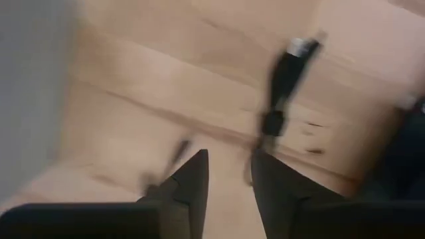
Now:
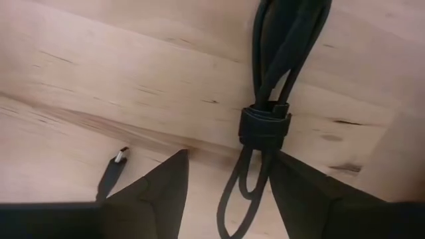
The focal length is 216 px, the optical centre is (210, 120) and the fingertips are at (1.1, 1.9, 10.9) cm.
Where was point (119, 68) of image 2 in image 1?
[194, 88]
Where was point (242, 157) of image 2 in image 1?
[261, 141]
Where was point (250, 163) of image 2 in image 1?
[263, 145]
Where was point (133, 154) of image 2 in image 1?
[195, 137]
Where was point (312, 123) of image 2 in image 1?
[297, 124]
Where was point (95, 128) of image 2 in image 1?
[175, 120]
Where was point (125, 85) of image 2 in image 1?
[196, 98]
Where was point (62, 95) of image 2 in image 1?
[157, 100]
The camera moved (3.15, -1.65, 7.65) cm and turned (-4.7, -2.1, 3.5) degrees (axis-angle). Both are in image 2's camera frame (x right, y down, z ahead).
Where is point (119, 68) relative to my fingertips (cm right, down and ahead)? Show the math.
In image 1: (194, 88)
Lens distortion: small
Without the rotation = (194, 88) rotated by (4.7, 2.1, -3.5) degrees = (199, 71)
Shift in x = 199 - 119 = 80 px
Pixels from centre = 199 - 210 = -11 px
Depth = (focal length * move right - pixels from centre * move ahead) / shift = (216 * 3.15 - (-11) * 7.65) / 80 = (680.4 - (-84.15)) / 80 = 764.55 / 80 = 9.6 cm
Right of the camera = (x - centre x) * depth / focal length = (119 - 210) * 9.6 / 216 = -4.0 cm
Down from the camera = (y - centre y) * depth / focal length = (68 - 120) * 9.6 / 216 = -2.3 cm
Offset = (right, down, depth) - fingertips = (-4.0, -2.3, 9.6) - (1.1, 1.9, 10.9) = (-5.1, -4.2, -1.3) cm
Would the fingertips close on that exact spot? no
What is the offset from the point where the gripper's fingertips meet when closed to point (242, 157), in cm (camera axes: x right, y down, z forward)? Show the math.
In image 1: (261, 141)
Lens distortion: small
Without the rotation = (261, 141) rotated by (4.7, 2.1, -3.5) degrees = (270, 120)
Shift in y = 120 - 157 = -37 px
Pixels from centre = 120 - 120 = 0 px
Depth = (focal length * move down - pixels from centre * move ahead) / shift = (216 * (-1.65) - 0 * 7.65) / (-37) = (-356.4 - 0) / (-37) = -356.4 / (-37) = 9.6 cm
Right of the camera = (x - centre x) * depth / focal length = (242 - 210) * 9.6 / 216 = 1.4 cm
Down from the camera = (y - centre y) * depth / focal length = (157 - 120) * 9.6 / 216 = 1.6 cm
Offset = (right, down, depth) - fingertips = (1.4, 1.6, 9.6) - (1.1, 1.9, 10.9) = (0.3, -0.3, -1.3) cm
Would the fingertips close on that exact spot? yes
